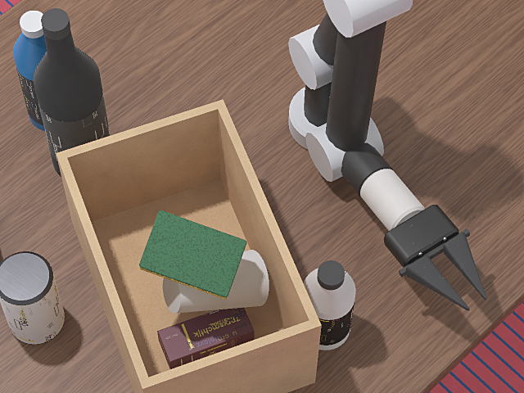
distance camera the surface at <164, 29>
1.95 metres
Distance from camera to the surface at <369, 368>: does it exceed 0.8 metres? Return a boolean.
true
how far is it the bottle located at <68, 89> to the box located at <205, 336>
0.32 metres
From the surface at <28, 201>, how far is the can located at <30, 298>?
0.22 metres
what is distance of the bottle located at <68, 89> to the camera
1.66 metres
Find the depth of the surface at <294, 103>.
1.86 metres
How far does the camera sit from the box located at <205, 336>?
1.71 metres
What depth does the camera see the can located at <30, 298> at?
1.64 metres
